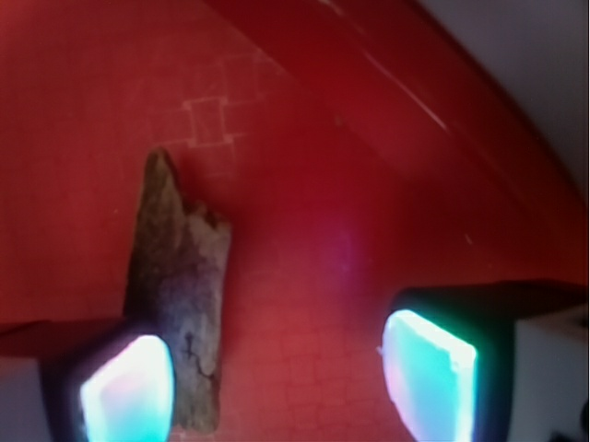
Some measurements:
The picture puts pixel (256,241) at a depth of four inches.
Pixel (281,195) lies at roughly four inches from the camera.
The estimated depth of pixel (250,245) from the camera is four inches.
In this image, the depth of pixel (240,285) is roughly four inches.
